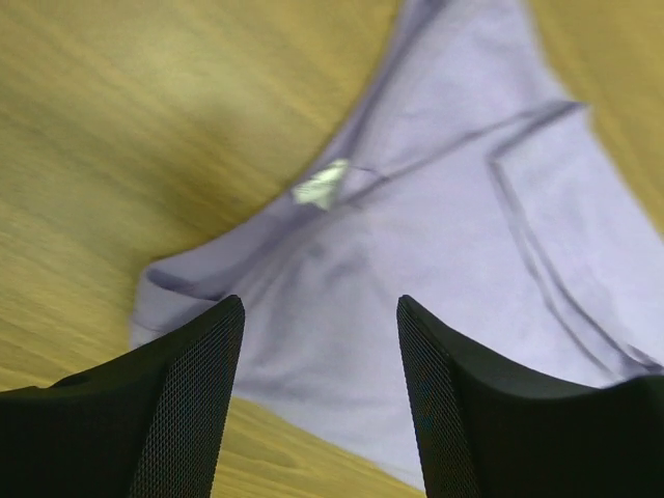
What's the distance from my viewpoint to the small pale label located at [322, 185]? Tell me briefly.
Its depth is about 18.8 cm.
What is the depth value of the surface at [494, 239]? Tell me briefly.
Approximately 22.6 cm.
Checking: how far is the surface at [520, 365] from my camera right now? Tell me briefly.
Close to 8.4 cm.
